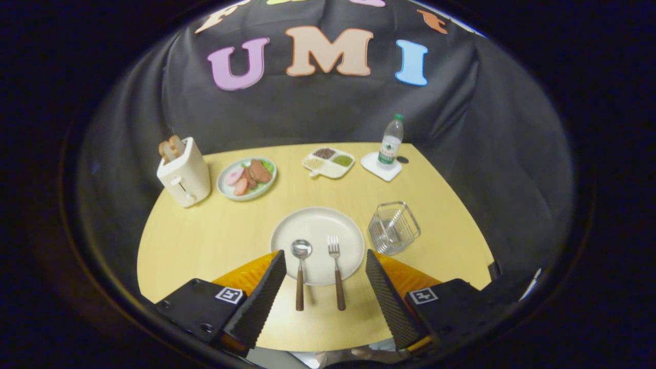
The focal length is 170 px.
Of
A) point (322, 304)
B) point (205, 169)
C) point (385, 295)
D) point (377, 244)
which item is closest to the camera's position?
point (385, 295)

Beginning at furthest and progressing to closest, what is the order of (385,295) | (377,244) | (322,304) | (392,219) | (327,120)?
(327,120) → (392,219) → (377,244) → (322,304) → (385,295)

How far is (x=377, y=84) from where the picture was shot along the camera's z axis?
1.803ft

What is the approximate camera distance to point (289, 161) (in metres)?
0.59

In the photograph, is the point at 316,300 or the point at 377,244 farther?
the point at 377,244

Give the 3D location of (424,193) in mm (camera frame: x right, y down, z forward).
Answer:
(310, 10, 504)

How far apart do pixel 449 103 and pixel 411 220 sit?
29.27 inches

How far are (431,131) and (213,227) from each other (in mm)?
1056

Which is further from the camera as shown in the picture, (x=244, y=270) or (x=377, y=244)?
(x=377, y=244)

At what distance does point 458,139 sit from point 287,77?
3.204 feet

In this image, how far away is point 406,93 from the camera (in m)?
0.58

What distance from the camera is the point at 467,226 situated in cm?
39.4

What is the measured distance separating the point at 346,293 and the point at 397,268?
0.23 meters

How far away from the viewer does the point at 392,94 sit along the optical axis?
0.59 meters

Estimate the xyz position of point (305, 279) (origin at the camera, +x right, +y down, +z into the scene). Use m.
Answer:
(-0.050, 0.193, 0.280)

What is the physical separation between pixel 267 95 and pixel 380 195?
60.7cm

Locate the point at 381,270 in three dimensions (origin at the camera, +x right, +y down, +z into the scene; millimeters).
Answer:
(36, 65, 104)

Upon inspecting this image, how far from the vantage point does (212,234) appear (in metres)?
0.34

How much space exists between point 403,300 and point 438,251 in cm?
37.1

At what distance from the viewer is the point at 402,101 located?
612 millimetres

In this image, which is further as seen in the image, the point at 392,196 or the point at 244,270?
the point at 392,196

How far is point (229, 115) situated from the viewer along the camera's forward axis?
55.5 centimetres

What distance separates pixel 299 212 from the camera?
0.39m
